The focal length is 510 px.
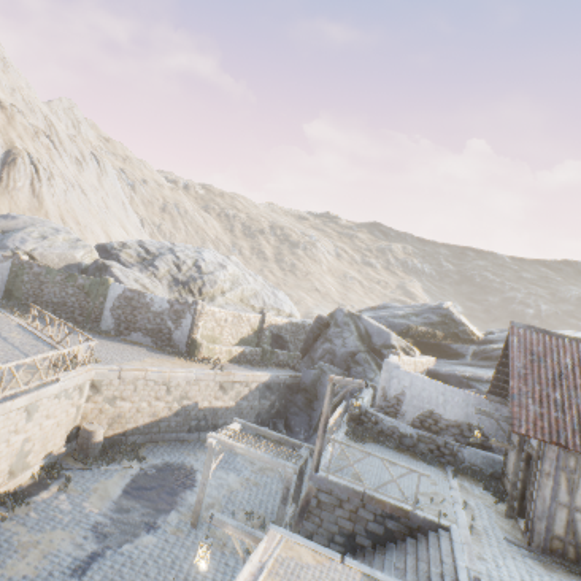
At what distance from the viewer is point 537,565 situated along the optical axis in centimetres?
1581

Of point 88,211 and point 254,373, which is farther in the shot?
point 88,211

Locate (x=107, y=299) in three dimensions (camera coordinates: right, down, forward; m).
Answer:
(-11.27, 0.53, 30.18)

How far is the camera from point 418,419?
78.2ft

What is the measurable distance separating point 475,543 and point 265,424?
16915 mm

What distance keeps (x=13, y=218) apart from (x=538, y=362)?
35.6 metres

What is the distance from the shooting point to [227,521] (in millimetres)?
13246

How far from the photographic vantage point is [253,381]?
29.9 m

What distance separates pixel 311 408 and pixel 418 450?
9212 millimetres

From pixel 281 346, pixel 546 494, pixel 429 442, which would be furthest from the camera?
pixel 281 346

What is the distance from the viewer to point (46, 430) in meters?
18.7

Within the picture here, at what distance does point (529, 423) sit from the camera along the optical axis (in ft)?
55.3

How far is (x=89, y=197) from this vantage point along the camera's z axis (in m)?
72.8

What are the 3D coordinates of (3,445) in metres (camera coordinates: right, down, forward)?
(-9.13, 4.89, 15.84)

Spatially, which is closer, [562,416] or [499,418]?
[562,416]

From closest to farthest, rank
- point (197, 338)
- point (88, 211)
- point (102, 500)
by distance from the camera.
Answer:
point (102, 500) → point (197, 338) → point (88, 211)

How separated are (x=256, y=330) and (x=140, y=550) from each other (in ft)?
62.3

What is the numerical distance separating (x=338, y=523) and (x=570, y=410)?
299 inches

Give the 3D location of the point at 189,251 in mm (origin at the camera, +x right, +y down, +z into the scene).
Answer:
(-8883, -3447, 43452)

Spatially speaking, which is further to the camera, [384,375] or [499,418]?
[384,375]

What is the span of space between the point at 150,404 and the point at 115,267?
12602mm

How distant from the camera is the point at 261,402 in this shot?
3085 centimetres

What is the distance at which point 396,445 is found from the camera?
23.6 meters
